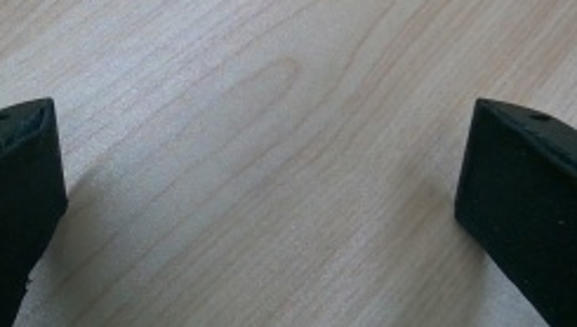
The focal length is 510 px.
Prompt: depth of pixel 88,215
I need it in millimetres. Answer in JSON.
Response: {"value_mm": 98}

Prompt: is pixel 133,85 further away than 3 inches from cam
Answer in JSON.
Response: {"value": true}

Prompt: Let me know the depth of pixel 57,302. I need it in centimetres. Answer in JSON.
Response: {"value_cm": 9.2}

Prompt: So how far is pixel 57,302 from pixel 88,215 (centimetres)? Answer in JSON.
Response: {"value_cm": 1.7}

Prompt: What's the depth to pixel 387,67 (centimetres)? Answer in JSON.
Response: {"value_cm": 11.9}

